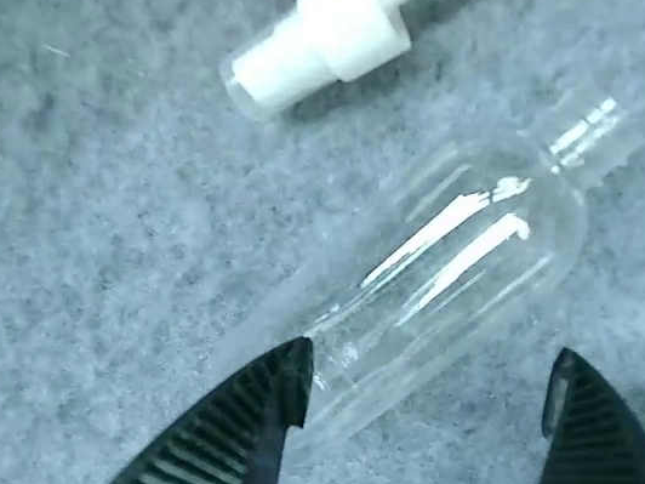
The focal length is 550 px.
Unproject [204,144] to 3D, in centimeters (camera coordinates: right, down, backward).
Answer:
(-3.2, -2.6, -14.9)

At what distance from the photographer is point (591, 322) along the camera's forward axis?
0.456ft

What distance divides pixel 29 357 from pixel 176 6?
0.409 feet

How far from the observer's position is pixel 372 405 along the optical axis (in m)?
0.163

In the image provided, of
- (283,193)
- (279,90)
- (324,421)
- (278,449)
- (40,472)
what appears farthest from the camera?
(40,472)

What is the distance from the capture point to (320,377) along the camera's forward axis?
0.539 ft

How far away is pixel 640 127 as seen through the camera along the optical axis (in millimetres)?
122

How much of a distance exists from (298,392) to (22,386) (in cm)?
12.7

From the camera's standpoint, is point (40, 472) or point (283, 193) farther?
point (40, 472)

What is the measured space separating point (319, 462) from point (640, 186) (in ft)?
0.406

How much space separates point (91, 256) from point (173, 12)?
75 mm

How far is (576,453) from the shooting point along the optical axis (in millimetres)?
88

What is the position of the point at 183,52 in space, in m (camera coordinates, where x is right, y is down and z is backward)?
(-0.035, -0.048, -0.143)

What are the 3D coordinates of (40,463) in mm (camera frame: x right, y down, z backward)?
(-103, 81, -204)

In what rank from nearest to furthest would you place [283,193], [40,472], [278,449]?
1. [278,449]
2. [283,193]
3. [40,472]

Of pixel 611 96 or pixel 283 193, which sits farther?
pixel 283 193

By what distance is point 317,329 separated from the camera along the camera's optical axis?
0.159m

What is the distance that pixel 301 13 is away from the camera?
0.380ft

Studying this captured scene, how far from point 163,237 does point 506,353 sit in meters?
0.103

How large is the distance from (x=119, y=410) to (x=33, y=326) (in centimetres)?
3.9

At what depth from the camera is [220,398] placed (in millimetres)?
105

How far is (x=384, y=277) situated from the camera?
5.86 inches

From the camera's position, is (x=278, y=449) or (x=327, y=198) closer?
(x=278, y=449)
